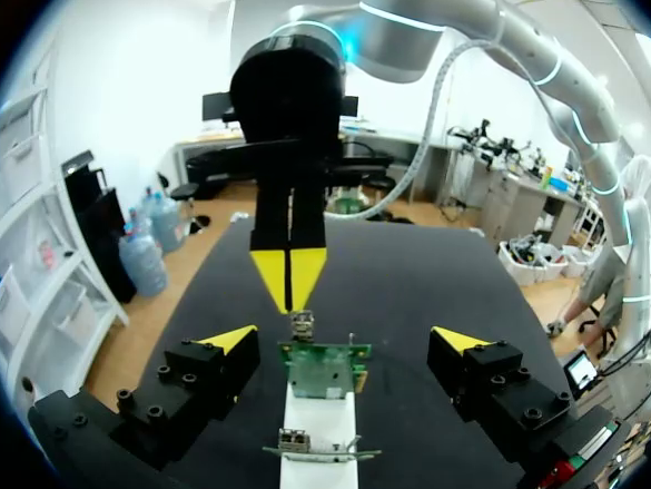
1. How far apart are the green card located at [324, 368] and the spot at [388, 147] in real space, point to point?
248 cm
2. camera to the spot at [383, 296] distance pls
38 cm
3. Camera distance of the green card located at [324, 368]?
17 cm
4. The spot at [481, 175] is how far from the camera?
195 cm
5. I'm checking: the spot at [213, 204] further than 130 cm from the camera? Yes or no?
Yes
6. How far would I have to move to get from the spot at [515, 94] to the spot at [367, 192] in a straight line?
240 cm
